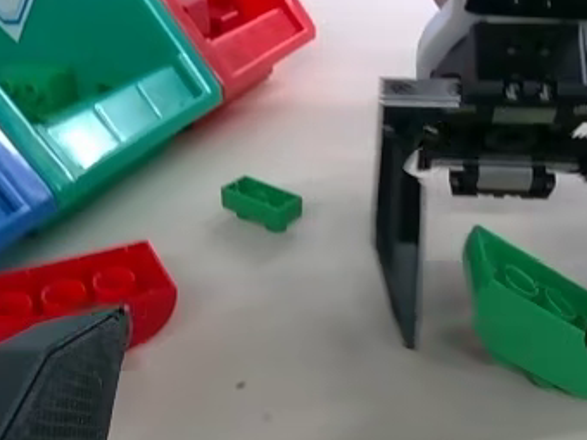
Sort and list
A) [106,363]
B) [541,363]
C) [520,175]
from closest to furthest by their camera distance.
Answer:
1. [106,363]
2. [541,363]
3. [520,175]

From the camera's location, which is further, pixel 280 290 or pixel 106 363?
pixel 280 290

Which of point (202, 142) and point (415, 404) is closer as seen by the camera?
point (415, 404)

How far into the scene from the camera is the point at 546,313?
0.613ft

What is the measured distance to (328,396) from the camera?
19.6cm

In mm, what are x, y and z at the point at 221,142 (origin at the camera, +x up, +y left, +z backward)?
(39, 37, -356)

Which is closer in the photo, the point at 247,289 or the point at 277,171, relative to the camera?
the point at 247,289

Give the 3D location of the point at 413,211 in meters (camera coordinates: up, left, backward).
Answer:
(0.002, -0.038, -0.217)

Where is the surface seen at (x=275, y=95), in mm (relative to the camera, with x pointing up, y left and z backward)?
(74, 11, -418)

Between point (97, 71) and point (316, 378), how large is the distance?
0.212m

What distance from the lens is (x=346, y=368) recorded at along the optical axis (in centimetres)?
20.6

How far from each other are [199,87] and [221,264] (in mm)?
102

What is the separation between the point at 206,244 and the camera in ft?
0.889

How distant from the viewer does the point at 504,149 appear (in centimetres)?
22.8

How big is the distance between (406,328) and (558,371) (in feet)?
0.152

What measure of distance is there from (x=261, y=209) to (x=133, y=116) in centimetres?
6.6

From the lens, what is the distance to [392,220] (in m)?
0.216

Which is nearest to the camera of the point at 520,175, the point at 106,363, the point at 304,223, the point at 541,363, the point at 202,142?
the point at 106,363

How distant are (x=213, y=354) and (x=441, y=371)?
0.071 meters

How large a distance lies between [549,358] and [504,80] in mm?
85

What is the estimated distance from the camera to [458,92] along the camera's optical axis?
21.5 centimetres

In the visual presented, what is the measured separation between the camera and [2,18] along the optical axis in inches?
13.82

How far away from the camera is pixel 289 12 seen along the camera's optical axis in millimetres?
414
